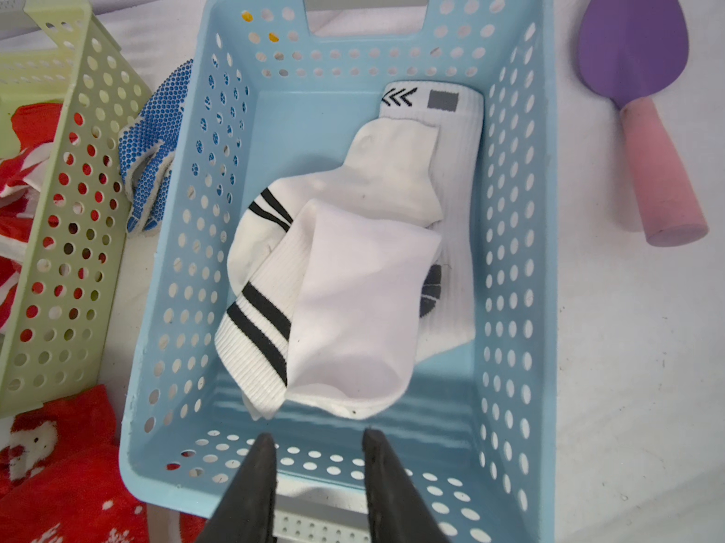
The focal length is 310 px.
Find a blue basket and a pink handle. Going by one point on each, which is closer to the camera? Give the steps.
Blue basket: pixel (469, 427), depth ≈ 21.5 cm
Pink handle: pixel (670, 209), depth ≈ 18.8 cm
Comparison: 18.8 < 21.5
Closer: pink handle
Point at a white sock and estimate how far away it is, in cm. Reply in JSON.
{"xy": [441, 105], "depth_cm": 24.0}
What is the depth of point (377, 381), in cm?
15.5
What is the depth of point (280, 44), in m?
0.234
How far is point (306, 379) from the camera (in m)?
0.181
